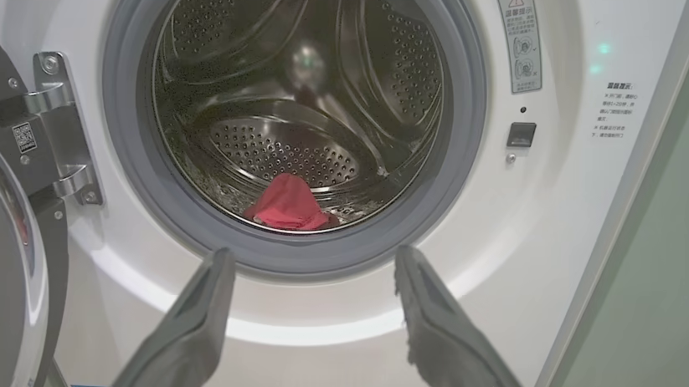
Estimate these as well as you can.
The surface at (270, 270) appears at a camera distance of 44.7 cm.
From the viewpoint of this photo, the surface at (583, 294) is 47.1 cm away.
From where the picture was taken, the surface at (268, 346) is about 47.6 cm away.
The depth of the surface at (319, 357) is 48.8 cm.
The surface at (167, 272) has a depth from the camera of 44.3 cm.
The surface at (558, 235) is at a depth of 41.2 cm.
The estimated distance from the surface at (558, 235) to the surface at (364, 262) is 19.4 cm.
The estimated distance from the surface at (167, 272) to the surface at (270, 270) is 11.4 cm.
